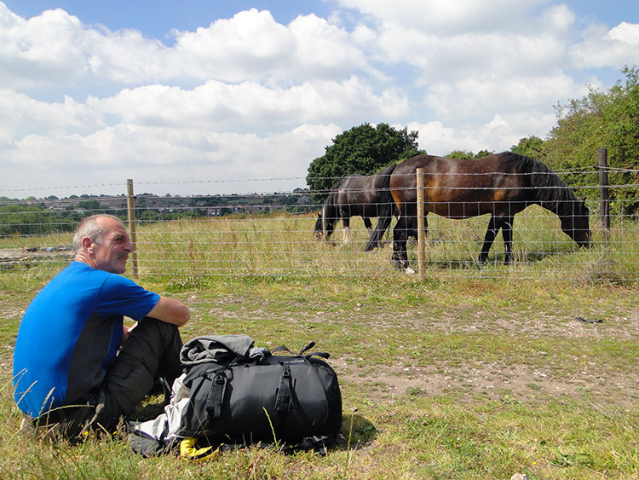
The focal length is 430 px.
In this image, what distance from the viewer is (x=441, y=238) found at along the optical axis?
9.11m

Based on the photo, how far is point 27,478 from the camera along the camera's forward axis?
1887mm

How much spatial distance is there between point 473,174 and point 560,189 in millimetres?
1694

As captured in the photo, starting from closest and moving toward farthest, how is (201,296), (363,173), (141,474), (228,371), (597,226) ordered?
(141,474), (228,371), (201,296), (597,226), (363,173)

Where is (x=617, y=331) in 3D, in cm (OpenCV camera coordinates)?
(333, 102, 487)

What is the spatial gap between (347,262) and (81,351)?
213 inches

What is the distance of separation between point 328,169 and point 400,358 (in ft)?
114

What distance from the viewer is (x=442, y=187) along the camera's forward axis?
324 inches

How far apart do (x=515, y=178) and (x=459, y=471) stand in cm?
671

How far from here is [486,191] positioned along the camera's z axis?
8.07 metres

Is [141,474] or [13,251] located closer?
[141,474]

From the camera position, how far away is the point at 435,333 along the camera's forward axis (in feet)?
16.2

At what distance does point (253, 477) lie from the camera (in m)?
2.14

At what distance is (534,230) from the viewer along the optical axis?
811 centimetres

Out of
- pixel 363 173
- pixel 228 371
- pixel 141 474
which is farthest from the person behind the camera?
pixel 363 173

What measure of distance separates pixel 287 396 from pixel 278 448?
0.91 feet

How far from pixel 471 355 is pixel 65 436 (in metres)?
3.44

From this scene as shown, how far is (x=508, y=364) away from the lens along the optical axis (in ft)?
13.3

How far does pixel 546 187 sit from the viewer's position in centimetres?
730

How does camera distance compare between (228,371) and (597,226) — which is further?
(597,226)

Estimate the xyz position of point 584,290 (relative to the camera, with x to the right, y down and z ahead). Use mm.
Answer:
(3799, 720, 6227)

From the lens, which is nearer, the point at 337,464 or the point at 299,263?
the point at 337,464

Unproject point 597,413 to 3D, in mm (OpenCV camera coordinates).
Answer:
(1899, 1186, 2969)
